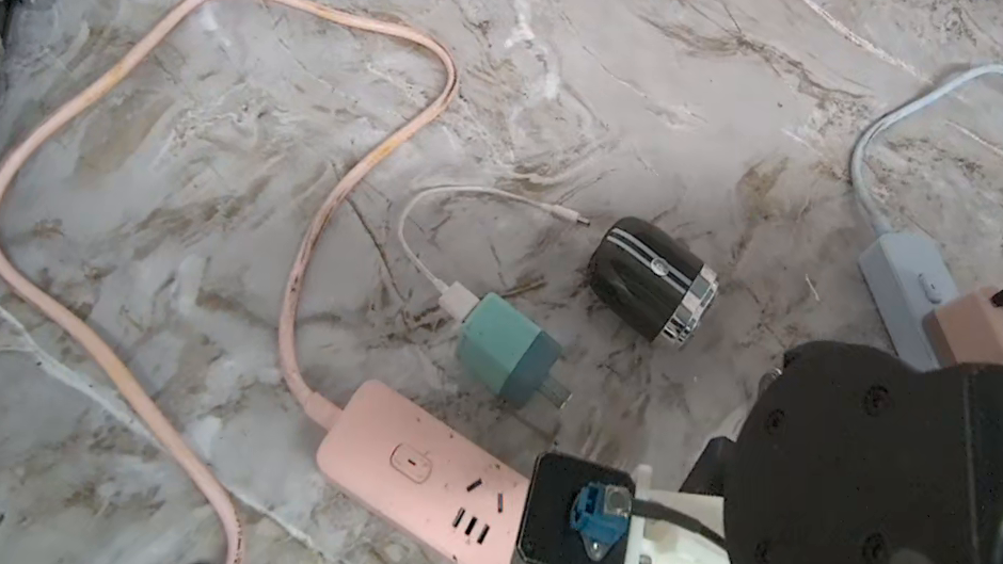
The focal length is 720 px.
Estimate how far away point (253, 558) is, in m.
0.31
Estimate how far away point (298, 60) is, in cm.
43.2
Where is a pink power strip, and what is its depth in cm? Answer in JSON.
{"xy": [418, 464], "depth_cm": 31.7}
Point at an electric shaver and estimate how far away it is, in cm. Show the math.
Position in the image: (652, 280)
Endpoints: (598, 242), (702, 319)
Size in the image = √((702 − 598)² + (319 − 242)²) = 129 px
Real size ≈ 6.8 cm
Distance = focal length × real size ÷ size in the image = 720 × 6.8 ÷ 129 = 38.0 cm
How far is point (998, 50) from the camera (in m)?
0.65
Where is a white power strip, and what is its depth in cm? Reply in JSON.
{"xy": [903, 274], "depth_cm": 44.8}
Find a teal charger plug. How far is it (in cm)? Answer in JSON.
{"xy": [503, 358], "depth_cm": 33.8}
